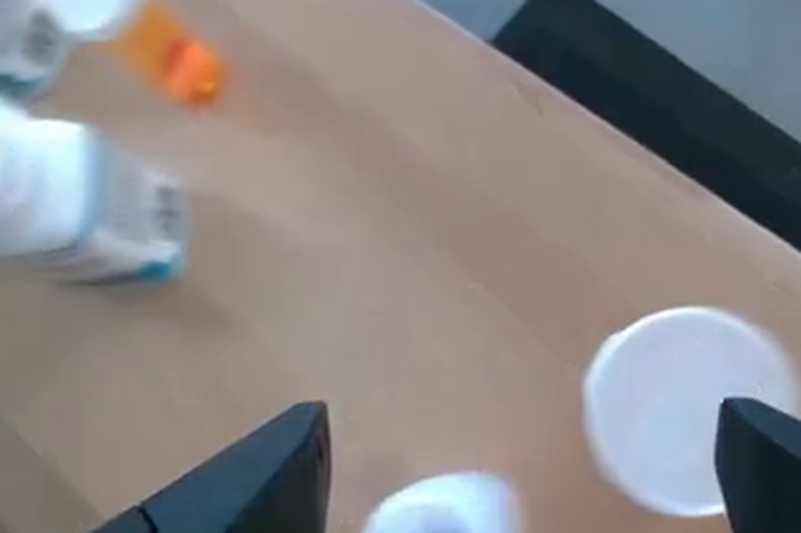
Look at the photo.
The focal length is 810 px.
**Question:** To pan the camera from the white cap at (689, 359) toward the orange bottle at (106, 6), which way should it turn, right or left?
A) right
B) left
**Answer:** B)

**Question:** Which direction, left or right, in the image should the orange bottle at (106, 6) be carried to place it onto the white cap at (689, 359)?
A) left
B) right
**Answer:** B)

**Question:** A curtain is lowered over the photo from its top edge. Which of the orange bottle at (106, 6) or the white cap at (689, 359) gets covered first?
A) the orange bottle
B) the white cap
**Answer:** A)

